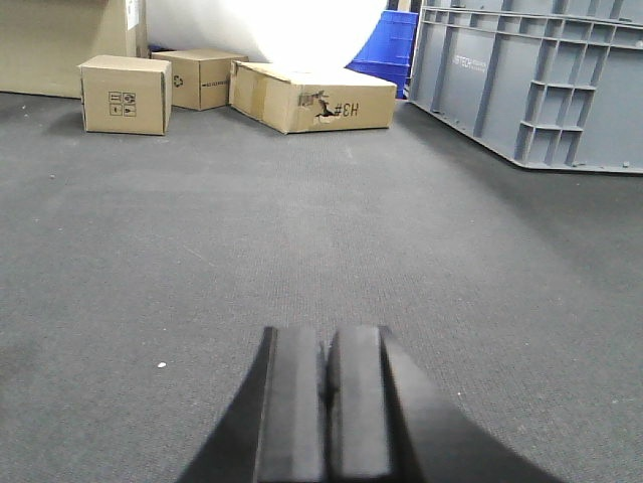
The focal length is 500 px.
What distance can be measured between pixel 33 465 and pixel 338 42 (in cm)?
114.5

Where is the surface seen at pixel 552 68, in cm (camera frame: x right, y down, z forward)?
(33.4, -22.6, 72.8)

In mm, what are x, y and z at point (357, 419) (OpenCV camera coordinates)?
(6, 31, 81)

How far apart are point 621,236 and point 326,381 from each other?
614 millimetres

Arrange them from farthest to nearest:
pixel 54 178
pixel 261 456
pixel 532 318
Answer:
pixel 54 178 → pixel 532 318 → pixel 261 456

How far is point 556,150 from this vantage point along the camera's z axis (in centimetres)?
77.4

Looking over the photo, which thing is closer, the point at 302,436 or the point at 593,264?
the point at 302,436

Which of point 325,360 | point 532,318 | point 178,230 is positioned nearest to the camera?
point 325,360

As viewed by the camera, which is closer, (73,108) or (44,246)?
(44,246)

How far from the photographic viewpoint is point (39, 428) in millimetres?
267

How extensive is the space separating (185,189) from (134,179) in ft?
0.23

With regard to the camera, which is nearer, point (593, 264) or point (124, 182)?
point (593, 264)

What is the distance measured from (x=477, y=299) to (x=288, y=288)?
0.536ft

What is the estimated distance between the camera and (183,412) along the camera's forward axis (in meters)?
0.29

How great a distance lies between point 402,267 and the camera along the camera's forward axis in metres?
0.47

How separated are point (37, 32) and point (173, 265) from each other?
717 millimetres

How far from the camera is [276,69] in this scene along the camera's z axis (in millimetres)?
952

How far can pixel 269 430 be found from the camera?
7.6cm

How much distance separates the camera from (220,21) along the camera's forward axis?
3.441 ft

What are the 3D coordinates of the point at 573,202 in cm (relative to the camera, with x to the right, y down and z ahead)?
(34.1, -2.9, 68.1)

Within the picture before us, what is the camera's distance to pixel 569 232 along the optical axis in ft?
1.92

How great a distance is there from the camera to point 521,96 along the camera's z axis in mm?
789

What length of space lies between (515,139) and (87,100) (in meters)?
0.66
